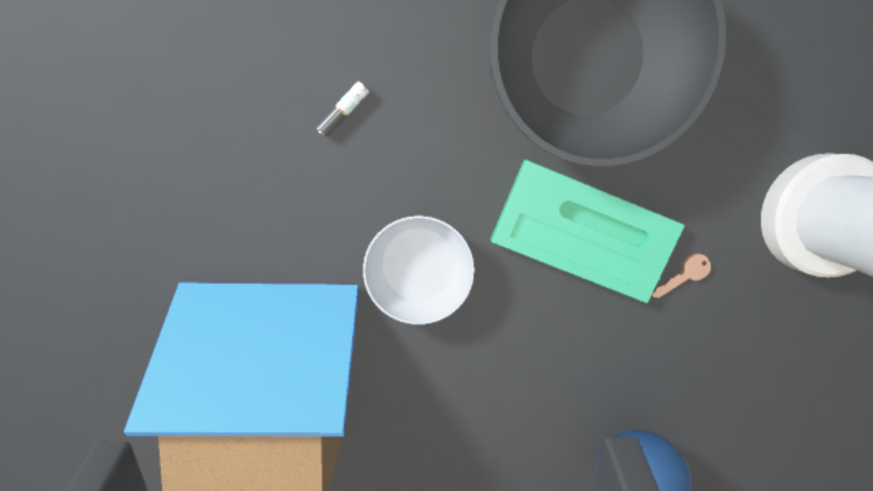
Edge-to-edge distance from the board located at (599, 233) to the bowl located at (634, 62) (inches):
0.8
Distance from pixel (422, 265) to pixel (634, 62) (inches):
8.2
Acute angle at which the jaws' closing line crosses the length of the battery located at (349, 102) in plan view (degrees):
46
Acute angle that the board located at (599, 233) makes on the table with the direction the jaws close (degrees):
21
